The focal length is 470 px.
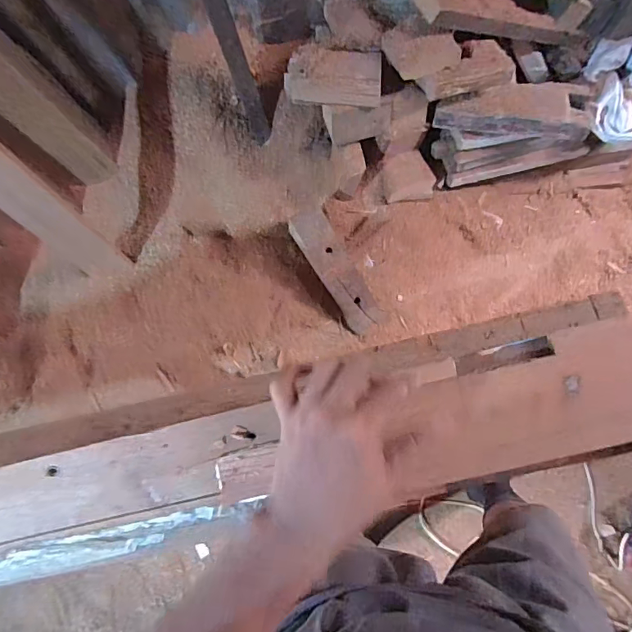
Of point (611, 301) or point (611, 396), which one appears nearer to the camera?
point (611, 396)

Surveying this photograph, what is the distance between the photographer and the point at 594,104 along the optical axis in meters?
1.046

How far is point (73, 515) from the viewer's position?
0.446 m

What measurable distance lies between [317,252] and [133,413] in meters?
0.572

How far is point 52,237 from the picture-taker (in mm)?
1090

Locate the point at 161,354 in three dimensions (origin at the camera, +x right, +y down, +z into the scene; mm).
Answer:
(-339, 85, 1071)

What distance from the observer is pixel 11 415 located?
1.144 m

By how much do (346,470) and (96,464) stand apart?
256mm

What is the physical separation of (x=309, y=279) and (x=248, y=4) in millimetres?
562

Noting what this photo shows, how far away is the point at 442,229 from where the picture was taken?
1193 mm

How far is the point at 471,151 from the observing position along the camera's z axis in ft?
3.500

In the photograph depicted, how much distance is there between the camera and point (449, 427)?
1.191 feet

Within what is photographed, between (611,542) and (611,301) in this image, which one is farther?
(611,542)

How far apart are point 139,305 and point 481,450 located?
904 millimetres

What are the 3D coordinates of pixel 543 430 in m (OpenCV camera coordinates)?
(0.190, 0.095, 0.372)

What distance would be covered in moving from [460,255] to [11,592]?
1523 mm

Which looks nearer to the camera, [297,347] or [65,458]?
[65,458]

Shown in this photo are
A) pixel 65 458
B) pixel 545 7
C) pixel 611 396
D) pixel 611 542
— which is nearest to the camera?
pixel 611 396

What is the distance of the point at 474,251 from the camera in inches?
48.59

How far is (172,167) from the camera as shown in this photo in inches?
43.66

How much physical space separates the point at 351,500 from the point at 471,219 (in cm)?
105.6

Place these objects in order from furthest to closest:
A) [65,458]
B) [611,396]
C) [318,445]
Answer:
[65,458] > [611,396] > [318,445]

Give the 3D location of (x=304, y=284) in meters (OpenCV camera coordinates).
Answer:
(-0.022, -0.073, 1.097)
